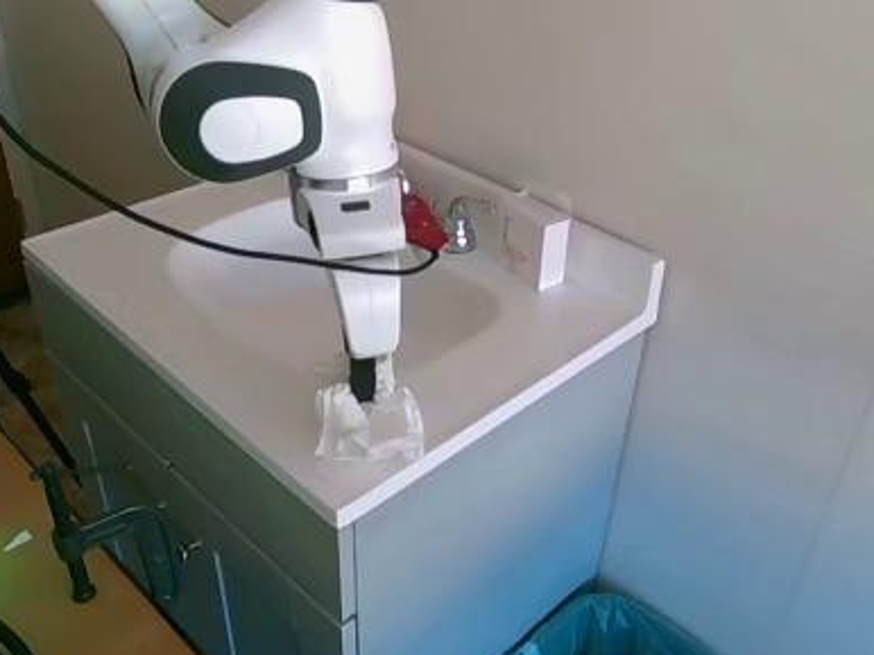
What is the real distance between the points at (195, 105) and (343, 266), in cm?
14.9
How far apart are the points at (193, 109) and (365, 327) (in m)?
0.19
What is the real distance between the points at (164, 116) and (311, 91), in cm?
10.0
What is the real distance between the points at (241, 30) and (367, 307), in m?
0.21
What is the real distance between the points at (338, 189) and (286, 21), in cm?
12.4
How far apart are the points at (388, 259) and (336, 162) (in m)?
0.08
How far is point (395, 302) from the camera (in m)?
0.66
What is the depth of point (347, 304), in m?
0.65
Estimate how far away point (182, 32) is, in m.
0.66
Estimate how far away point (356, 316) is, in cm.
65.5
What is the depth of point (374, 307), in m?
0.66
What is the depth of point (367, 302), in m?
0.65
